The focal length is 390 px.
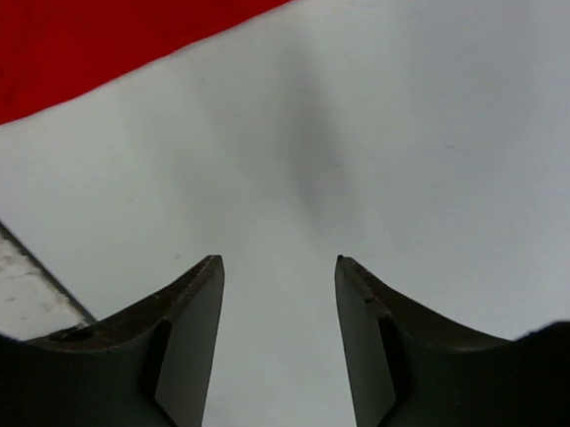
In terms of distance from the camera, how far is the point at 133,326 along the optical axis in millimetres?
80

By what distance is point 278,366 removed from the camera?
0.349 m

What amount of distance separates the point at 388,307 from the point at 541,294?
0.899ft

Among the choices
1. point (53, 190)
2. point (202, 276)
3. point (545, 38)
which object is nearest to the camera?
point (202, 276)

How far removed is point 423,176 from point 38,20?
22.5cm

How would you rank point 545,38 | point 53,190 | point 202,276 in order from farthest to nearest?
point 53,190
point 545,38
point 202,276

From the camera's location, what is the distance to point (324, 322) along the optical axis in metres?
0.316

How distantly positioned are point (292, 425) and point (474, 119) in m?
0.350

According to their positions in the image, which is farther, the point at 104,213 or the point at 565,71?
the point at 104,213

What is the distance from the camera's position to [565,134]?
225 millimetres

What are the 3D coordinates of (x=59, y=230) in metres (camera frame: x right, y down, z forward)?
(-0.153, 0.011, 0.260)

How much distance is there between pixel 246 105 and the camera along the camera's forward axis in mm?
213

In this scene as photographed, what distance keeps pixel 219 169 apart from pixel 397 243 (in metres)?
0.131

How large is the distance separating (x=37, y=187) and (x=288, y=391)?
0.280 m

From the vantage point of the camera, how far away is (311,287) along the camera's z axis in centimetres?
29.3

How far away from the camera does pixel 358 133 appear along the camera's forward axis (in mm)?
224

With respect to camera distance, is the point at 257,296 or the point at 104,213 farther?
the point at 257,296

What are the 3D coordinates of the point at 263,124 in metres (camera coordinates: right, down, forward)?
(-0.012, -0.050, 0.219)

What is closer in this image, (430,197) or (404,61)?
(404,61)

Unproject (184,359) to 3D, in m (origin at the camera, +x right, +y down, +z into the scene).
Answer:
(-0.024, 0.035, 0.093)

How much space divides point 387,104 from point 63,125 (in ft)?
0.600

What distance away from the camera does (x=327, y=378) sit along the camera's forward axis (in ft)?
1.183

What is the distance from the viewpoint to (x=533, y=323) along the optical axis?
32.0cm
